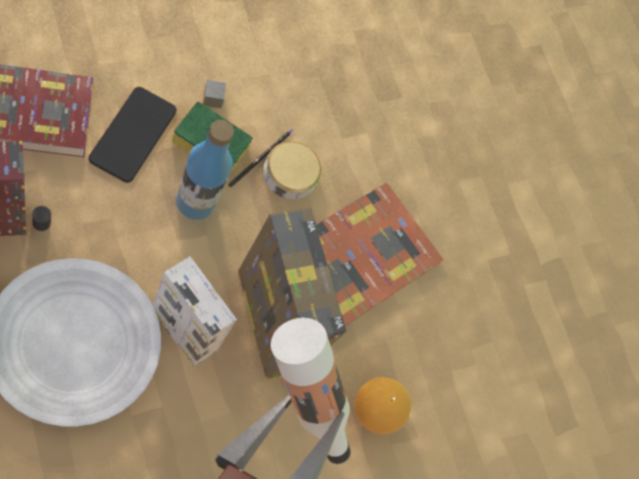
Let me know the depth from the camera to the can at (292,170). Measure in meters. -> 1.46 meters
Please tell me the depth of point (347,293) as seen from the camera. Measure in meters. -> 1.44 meters
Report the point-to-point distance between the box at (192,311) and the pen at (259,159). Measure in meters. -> 0.35 meters
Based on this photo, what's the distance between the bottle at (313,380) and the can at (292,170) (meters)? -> 0.50 meters
